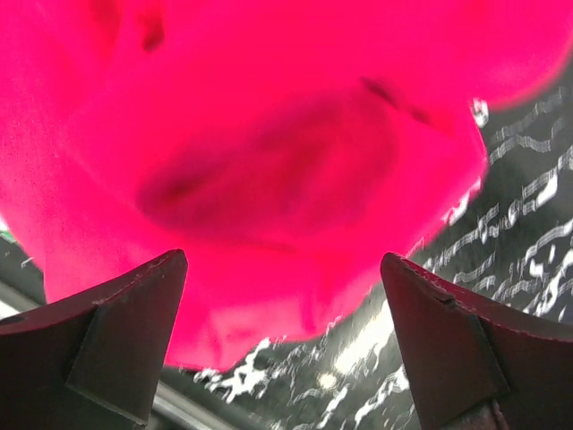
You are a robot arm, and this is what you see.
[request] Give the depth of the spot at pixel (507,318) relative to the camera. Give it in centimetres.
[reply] Roughly 8.2 cm.
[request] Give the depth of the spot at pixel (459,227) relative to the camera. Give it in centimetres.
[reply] Roughly 32.5 cm.
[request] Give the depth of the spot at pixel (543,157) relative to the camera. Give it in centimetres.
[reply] Roughly 31.3 cm.
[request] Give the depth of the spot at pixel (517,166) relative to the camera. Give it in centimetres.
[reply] Roughly 31.4 cm.
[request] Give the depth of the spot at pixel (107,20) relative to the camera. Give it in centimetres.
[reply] Roughly 13.6 cm.
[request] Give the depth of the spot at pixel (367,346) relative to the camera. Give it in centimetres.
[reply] Roughly 35.2 cm.
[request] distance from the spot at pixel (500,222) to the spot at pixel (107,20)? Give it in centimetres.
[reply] Roughly 34.2 cm.
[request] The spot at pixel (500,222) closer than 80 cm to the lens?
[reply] Yes.
